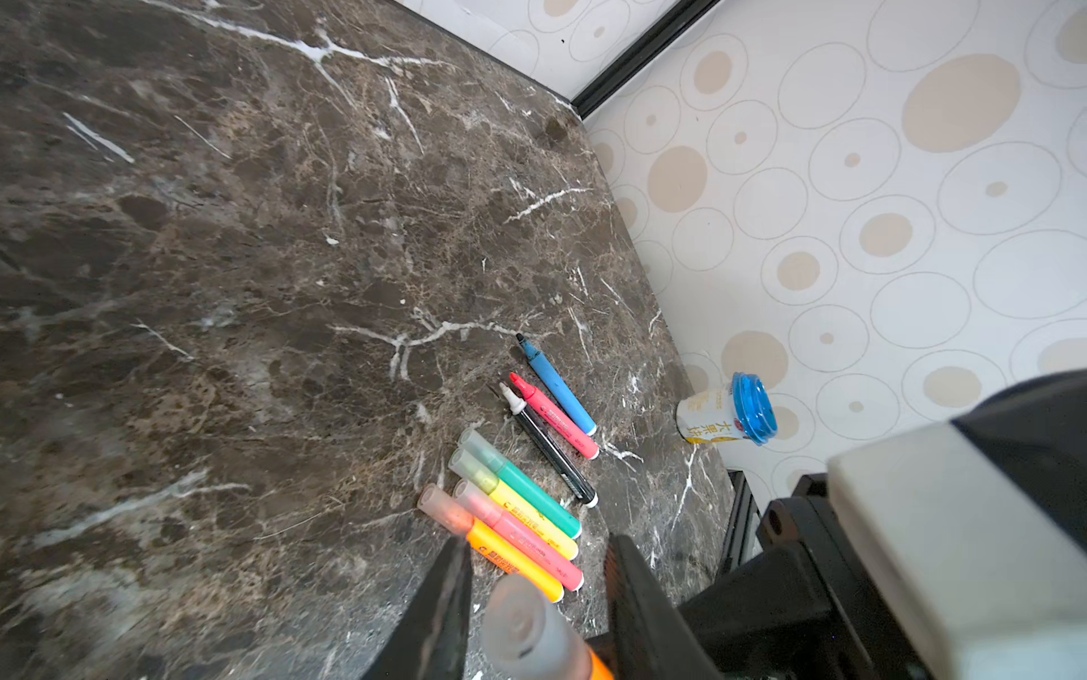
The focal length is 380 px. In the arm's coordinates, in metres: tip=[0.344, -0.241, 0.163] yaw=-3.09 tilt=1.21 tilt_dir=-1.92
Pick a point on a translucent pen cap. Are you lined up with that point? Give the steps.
Translucent pen cap: at (470, 497)
Where the gripper would land, going straight down: (312, 576)
Error right in the picture ≈ 0.080 m
Error up in the picture ≈ 0.045 m
Picture right, in the arm's axes = (cos(yaw), sin(yaw)) = (cos(-3.09), sin(-3.09)) = (-0.999, -0.052)
Picture up, in the arm's axes = (-sin(yaw), cos(yaw)) = (0.052, -0.999)
Move = error right * picture right + error up * picture up = 0.080 * (-0.999, -0.052) + 0.045 * (0.052, -0.999) = (-0.078, -0.049) m
Target = tip + move = (0.344, -0.241) + (-0.078, -0.049) = (0.266, -0.290) m
Length of the move = sqrt((-0.078)^2 + (-0.049)^2) = 0.092 m
Lined up (within 0.02 m)? 0.092 >= 0.02, so no
